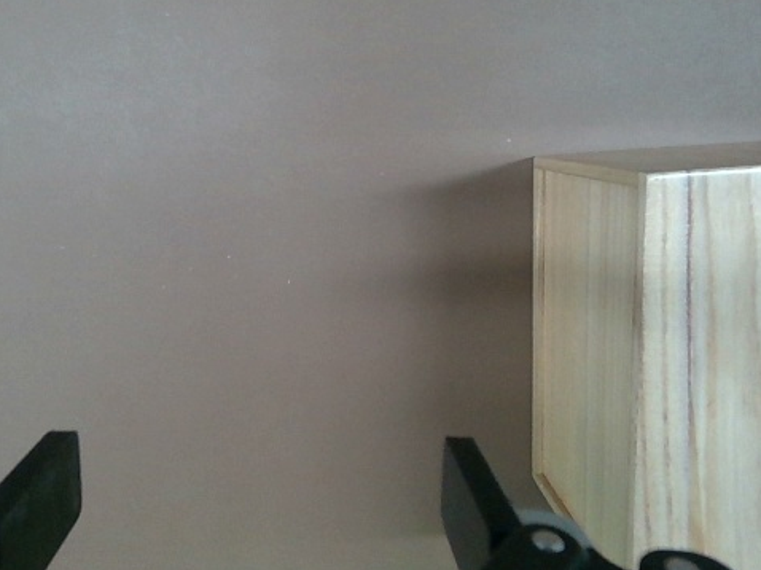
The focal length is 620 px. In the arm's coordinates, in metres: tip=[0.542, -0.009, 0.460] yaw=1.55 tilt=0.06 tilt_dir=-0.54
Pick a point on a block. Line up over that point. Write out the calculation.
Block: pixel (669, 249)
Going straight down, the gripper lands at: (304, 237)
Gap right in the image ≈ 0.249 m
Gap up in the image ≈ 0.016 m
Image right, in the arm's axes = (cos(yaw), sin(yaw)) = (cos(1.55), sin(1.55)) = (0.021, 1.000)
Image up, in the arm's axes = (-sin(yaw), cos(yaw)) = (-1.000, 0.021)
Move = gap right · image right + gap up · image up = 0.249 · (0.021, 1.000) + 0.016 · (-1.000, 0.021) = (-0.011, 0.249) m
New position = tip + move = (0.542, -0.009) + (-0.011, 0.249) = (0.531, 0.240) m
Length of the move = √((-0.011)² + 0.249²) = 0.249 m
Lined up to begin with (within 0.02 m)? 0.249 ≥ 0.02, so no
